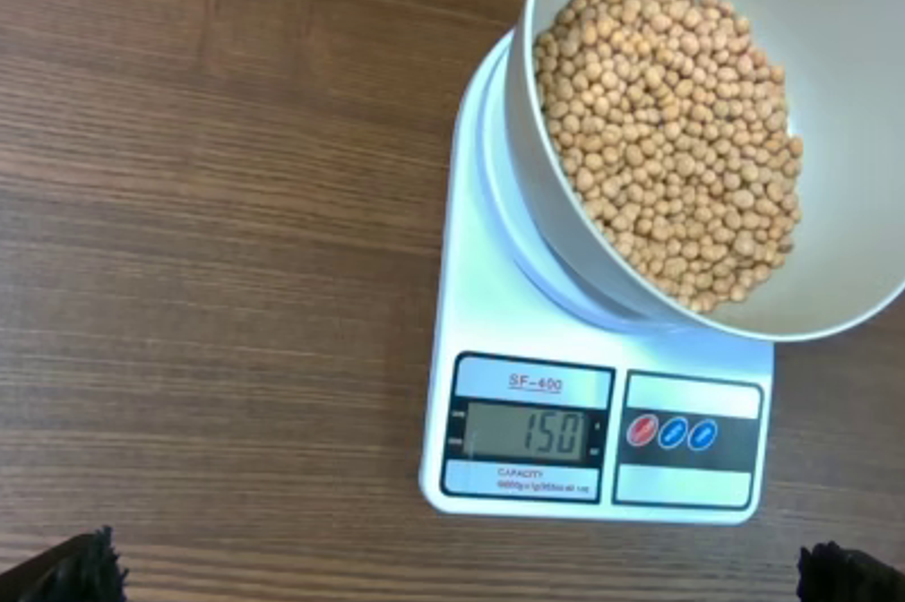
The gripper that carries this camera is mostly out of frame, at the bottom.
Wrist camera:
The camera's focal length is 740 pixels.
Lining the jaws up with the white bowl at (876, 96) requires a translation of 0.153m right and 0.026m up.
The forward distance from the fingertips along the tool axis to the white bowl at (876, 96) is 0.222m.
